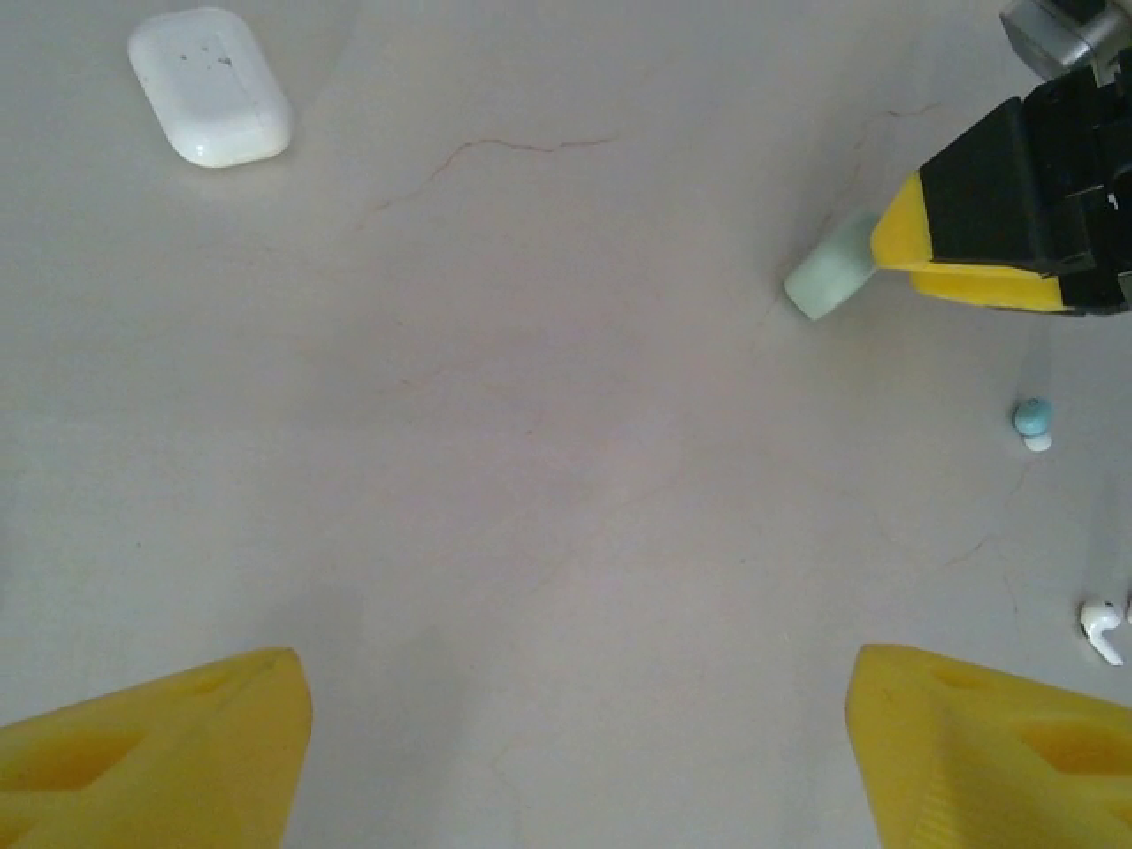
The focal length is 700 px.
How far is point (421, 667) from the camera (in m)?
0.237
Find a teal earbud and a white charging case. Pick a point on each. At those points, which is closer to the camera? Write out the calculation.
Teal earbud: pixel (1035, 420), depth ≈ 35.3 cm
White charging case: pixel (209, 85), depth ≈ 24.4 cm
Comparison: 24.4 < 35.3
Closer: white charging case
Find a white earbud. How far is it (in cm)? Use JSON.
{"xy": [1101, 623], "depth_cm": 33.5}
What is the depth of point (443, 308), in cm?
27.4
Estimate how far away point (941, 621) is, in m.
0.313
